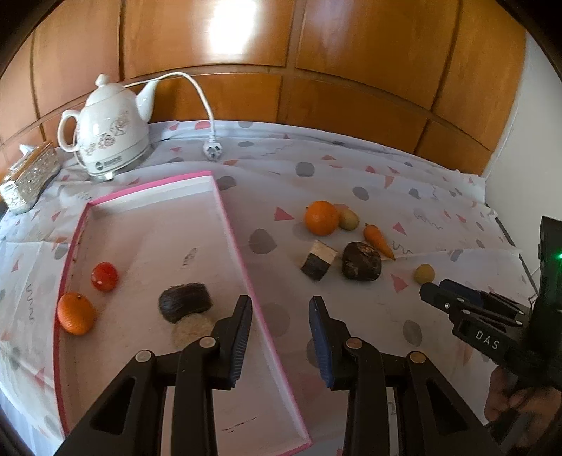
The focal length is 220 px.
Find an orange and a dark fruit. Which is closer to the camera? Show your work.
Orange: pixel (320, 216), depth ≈ 23.4 cm
Dark fruit: pixel (361, 265), depth ≈ 20.5 cm
Depths: 20.5 < 23.4
Answer: dark fruit
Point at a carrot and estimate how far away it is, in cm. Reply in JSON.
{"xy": [373, 236], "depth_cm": 25.1}
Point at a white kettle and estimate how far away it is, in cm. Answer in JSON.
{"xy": [112, 124], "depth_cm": 23.0}
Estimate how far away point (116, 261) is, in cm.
18.4
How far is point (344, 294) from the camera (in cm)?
20.2
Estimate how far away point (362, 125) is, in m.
0.43
